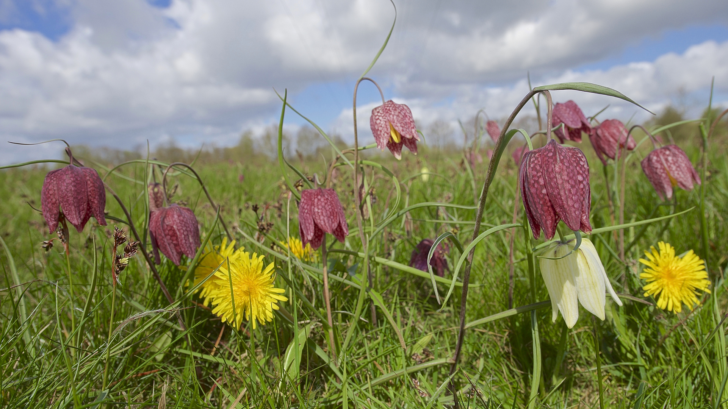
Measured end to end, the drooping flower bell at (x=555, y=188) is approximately 0.035 m.
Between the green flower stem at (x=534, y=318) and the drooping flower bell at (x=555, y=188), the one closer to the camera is the drooping flower bell.
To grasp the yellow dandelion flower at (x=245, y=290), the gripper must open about 0.040 m.
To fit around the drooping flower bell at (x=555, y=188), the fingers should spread 0.025 m.
